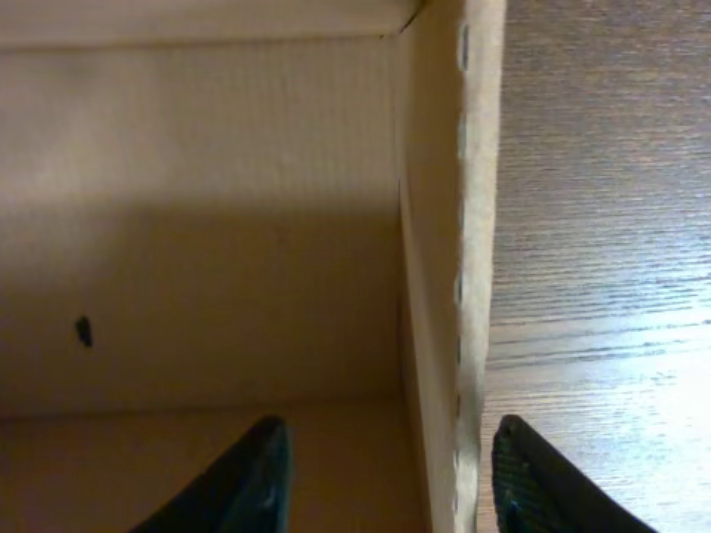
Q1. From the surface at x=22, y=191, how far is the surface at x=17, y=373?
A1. 7.2 centimeters

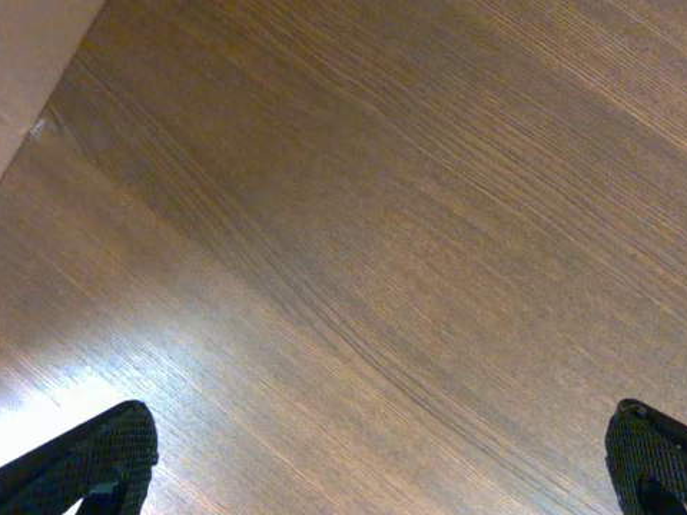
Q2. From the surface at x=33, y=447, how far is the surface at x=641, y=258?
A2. 55.9 centimeters

